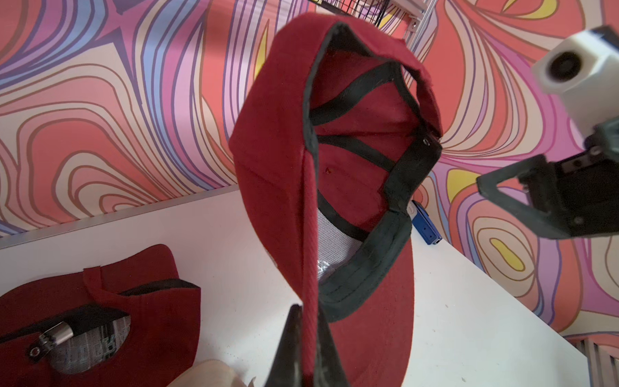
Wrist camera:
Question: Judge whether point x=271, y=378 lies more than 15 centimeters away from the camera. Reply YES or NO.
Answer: NO

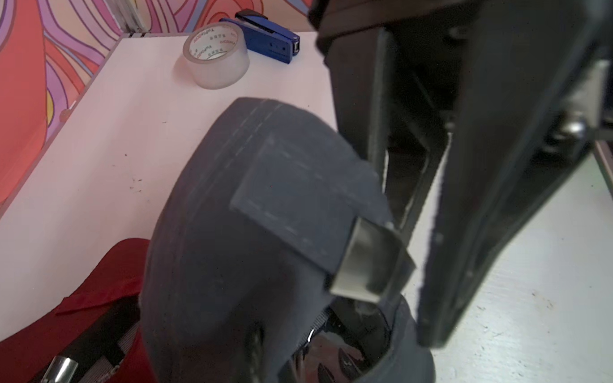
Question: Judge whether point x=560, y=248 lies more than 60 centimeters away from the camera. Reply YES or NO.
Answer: NO

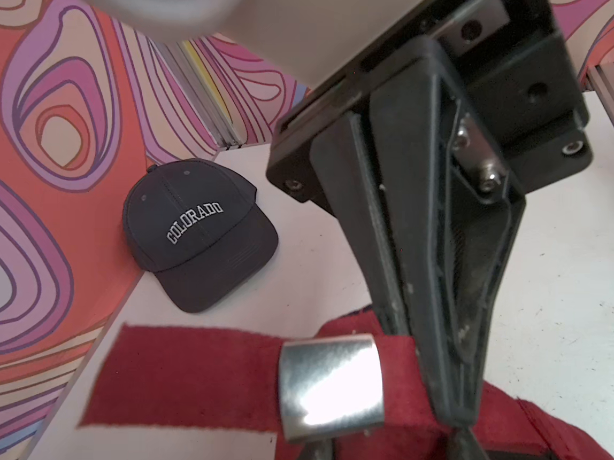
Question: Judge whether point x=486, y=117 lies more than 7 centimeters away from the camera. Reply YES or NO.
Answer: YES

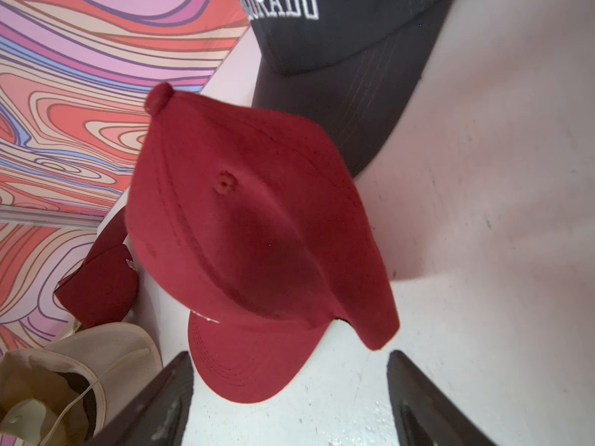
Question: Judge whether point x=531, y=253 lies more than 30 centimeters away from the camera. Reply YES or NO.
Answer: NO

